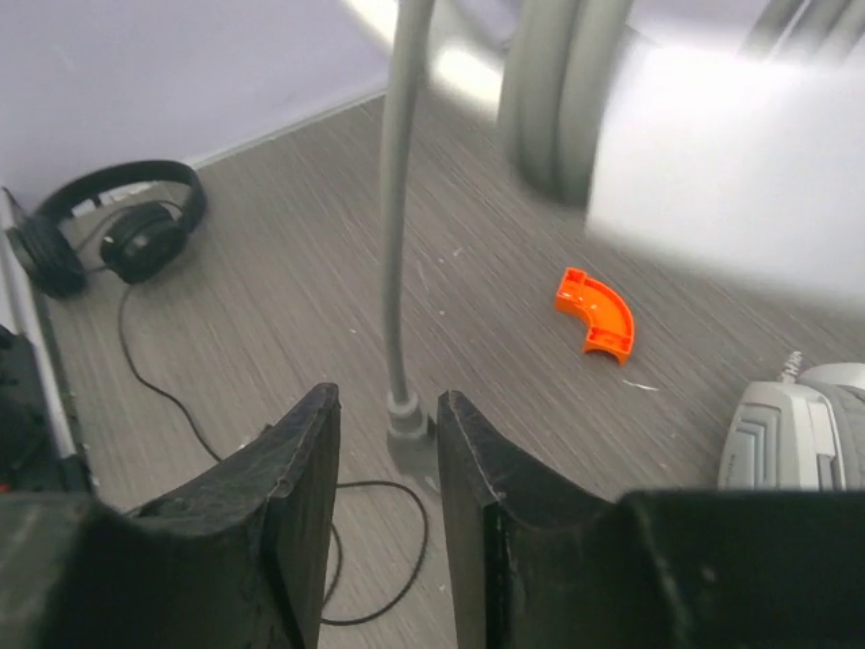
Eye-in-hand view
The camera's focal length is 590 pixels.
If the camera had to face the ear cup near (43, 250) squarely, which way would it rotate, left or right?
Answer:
Left
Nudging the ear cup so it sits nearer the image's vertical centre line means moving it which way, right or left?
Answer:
Right
